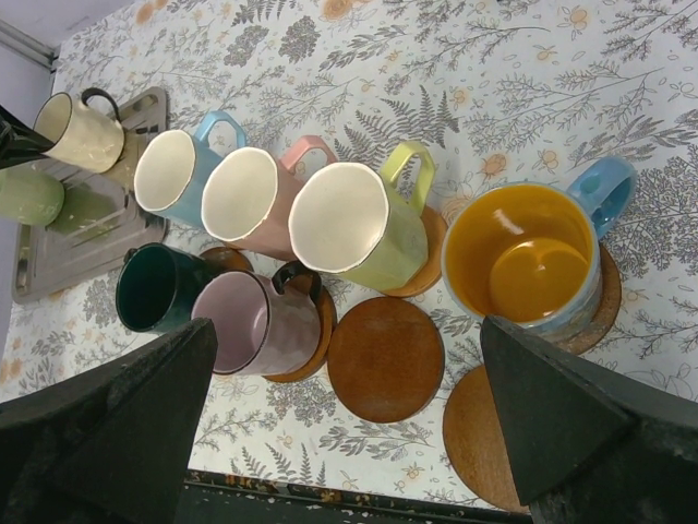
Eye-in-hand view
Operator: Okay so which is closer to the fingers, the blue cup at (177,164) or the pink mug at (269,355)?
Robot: the pink mug
